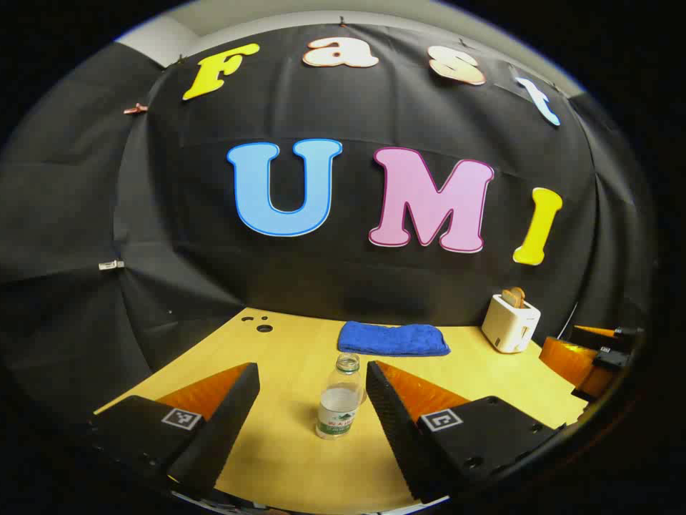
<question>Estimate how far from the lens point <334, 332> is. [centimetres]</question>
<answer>approximately 71.4 cm</answer>
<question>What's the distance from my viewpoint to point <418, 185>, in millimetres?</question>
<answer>approximately 589 mm</answer>
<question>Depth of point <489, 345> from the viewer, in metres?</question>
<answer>approximately 0.622 m</answer>
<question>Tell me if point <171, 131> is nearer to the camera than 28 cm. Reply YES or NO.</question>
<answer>NO</answer>
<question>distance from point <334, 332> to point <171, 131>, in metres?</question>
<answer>approximately 1.030 m</answer>
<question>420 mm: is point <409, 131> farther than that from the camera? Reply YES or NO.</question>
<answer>YES</answer>
